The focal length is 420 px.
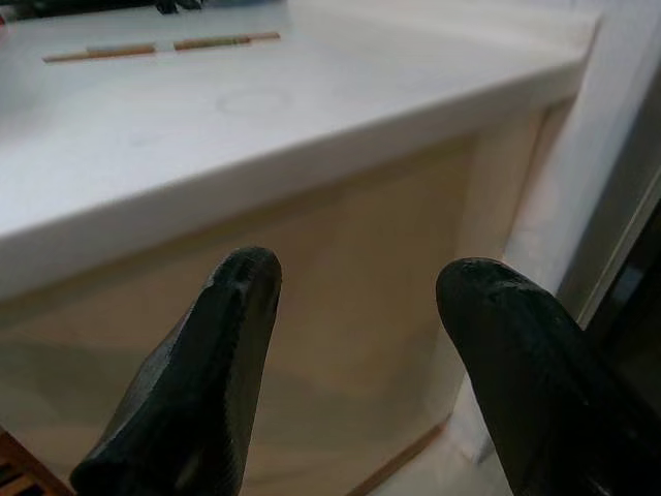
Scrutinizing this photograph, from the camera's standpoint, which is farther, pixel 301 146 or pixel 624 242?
pixel 624 242

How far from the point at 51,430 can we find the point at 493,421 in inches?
11.77

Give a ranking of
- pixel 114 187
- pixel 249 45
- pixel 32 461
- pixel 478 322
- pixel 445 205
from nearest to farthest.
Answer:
1. pixel 478 322
2. pixel 114 187
3. pixel 32 461
4. pixel 445 205
5. pixel 249 45

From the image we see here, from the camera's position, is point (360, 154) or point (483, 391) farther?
point (360, 154)

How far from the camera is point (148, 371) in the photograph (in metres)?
0.061

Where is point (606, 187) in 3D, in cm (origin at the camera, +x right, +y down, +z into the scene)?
(28.1, -5.6, 42.4)

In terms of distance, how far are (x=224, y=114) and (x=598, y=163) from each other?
0.355 m

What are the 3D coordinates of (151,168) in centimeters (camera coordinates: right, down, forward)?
(-10.1, -4.2, 23.7)

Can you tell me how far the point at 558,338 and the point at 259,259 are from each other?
0.195 feet

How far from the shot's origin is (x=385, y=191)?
318mm

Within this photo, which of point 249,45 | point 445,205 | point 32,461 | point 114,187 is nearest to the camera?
point 114,187

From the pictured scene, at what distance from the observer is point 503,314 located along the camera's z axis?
7.3 cm

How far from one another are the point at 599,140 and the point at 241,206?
34.8 centimetres

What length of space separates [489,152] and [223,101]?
0.230 metres

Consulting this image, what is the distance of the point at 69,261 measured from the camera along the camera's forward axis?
21.2 centimetres

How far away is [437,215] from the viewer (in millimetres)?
381

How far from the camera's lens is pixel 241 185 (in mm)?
244

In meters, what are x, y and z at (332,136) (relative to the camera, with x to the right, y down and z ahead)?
(0.001, -0.067, 0.265)

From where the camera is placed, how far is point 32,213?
0.207m

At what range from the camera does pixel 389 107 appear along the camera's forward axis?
300 mm

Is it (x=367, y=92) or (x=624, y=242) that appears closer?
(x=367, y=92)

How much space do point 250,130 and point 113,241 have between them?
111 mm

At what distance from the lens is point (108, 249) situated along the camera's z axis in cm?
22.0
